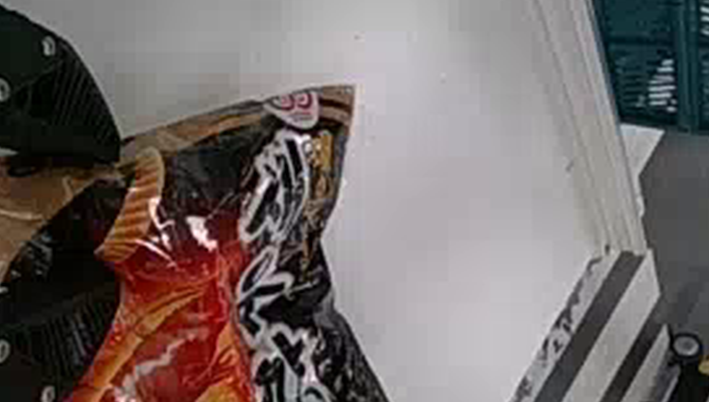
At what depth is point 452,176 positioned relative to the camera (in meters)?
0.399

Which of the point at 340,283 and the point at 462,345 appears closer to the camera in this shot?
the point at 340,283

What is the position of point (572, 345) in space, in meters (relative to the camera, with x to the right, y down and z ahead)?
(1.043, 0.702, 2.816)

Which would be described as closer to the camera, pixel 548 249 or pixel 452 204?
pixel 452 204

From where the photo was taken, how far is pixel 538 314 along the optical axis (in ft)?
1.822

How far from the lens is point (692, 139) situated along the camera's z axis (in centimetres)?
317.5

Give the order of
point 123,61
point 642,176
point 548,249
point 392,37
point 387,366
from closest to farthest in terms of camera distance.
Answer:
point 123,61 → point 392,37 → point 387,366 → point 548,249 → point 642,176

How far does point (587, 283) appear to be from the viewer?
273.2 cm

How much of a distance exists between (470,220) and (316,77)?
7.46 inches

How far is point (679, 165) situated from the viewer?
316.2 cm

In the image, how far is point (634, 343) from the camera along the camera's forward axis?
11.519 ft

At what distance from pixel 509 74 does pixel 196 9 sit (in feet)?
0.816

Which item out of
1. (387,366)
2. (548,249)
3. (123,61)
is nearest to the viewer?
(123,61)

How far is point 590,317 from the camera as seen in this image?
2.878 m

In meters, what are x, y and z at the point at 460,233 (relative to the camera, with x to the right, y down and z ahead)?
(0.076, 0.024, 0.425)

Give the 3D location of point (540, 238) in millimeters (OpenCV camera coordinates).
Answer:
(163, 34, 516)

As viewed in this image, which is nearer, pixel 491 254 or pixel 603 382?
pixel 491 254

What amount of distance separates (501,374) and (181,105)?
0.414 m

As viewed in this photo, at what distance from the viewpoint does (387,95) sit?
1.089ft

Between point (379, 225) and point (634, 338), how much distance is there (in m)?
3.606

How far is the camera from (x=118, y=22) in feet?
0.705

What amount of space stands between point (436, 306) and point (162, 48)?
0.281 meters

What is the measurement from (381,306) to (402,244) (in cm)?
4.4
